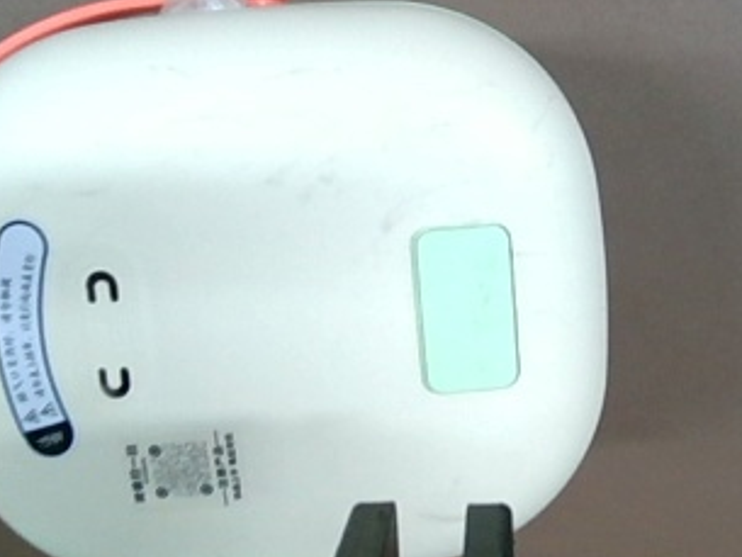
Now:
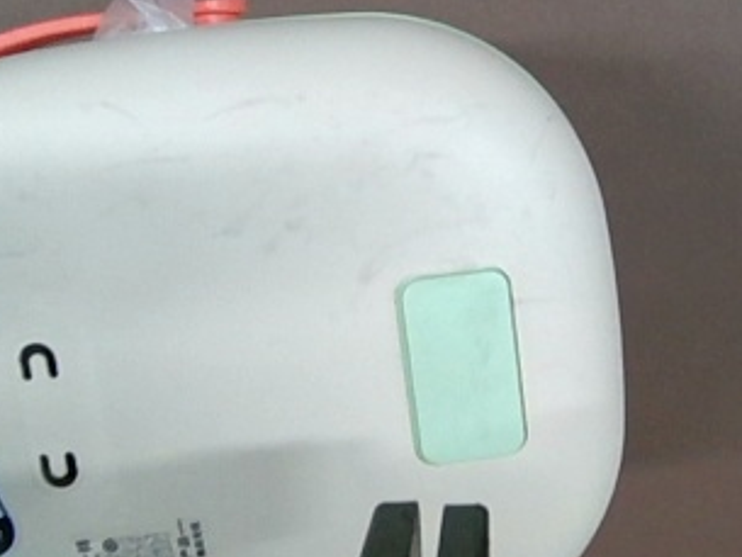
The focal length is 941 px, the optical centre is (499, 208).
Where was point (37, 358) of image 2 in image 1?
[101, 284]
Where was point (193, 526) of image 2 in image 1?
[226, 437]
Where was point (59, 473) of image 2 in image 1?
[114, 385]
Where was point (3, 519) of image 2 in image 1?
[64, 422]
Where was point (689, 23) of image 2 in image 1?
[690, 29]
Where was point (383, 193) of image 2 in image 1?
[404, 154]
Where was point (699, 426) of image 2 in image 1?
[685, 405]
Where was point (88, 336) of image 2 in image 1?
[146, 267]
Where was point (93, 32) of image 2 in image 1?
[159, 9]
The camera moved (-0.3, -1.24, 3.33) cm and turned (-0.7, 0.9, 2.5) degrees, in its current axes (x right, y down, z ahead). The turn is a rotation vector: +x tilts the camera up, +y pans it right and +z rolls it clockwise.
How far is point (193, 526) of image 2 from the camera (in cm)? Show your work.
Match in image 1: (226, 437)
Lens distortion: small
Corrected for the turn = (226, 437) rotated by (0.7, -0.9, -2.5) degrees = (221, 438)
Parallax in y = 438 − 526 = -88 px
Pixels from centre = 438 − 208 = 230 px
Depth = (focal length × move down − pixels from centre × move ahead) ÷ parallax = (941 × (-1.24) − 230 × 3.33) ÷ (-88) = (-1166.84 − 765.9) ÷ (-88) = -1932.74 ÷ (-88) = 22.0 cm
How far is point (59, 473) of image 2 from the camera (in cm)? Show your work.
Match in image 1: (114, 385)
Lens distortion: small
Corrected for the turn = (114, 385) rotated by (0.7, -0.9, -2.5) degrees = (105, 391)
Parallax in y = 391 − 473 = -82 px
Pixels from centre = 391 − 208 = 183 px
Depth = (focal length × move down − pixels from centre × move ahead) ÷ parallax = (941 × (-1.24) − 183 × 3.33) ÷ (-82) = (-1166.84 − 609.39) ÷ (-82) = -1776.23 ÷ (-82) = 21.7 cm
